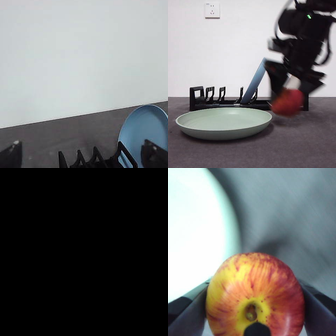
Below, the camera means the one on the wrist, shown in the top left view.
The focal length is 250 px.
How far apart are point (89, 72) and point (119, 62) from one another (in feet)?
0.38

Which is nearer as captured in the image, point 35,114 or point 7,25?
point 7,25

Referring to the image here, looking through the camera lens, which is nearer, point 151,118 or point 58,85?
point 151,118

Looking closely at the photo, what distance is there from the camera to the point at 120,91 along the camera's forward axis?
0.99 meters

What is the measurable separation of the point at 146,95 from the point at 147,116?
1.200ft

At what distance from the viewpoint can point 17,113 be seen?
2.953 feet

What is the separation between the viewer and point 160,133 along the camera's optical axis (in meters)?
0.62

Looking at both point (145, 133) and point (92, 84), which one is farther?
point (92, 84)

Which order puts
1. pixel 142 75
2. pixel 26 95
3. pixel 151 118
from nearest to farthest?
pixel 151 118
pixel 26 95
pixel 142 75

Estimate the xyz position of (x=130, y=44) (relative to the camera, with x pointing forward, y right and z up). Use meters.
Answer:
(0.927, 0.169, 0.145)

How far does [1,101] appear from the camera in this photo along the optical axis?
34.28 inches

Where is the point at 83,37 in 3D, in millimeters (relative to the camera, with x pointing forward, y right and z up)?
(872, -2, 161)

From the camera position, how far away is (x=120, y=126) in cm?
88.7

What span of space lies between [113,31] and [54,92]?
302 mm

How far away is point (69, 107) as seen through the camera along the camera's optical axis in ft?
3.12

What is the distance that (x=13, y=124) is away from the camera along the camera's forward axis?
91.0cm

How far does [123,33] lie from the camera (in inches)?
35.63

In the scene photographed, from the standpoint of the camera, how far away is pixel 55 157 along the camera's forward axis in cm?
74.3

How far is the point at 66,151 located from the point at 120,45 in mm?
424

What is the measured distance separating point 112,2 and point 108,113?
15.99 inches

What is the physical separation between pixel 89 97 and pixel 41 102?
0.607ft

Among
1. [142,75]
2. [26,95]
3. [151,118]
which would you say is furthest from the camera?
[142,75]

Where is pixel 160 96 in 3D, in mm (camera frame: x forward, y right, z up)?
(1047, 318, -51)
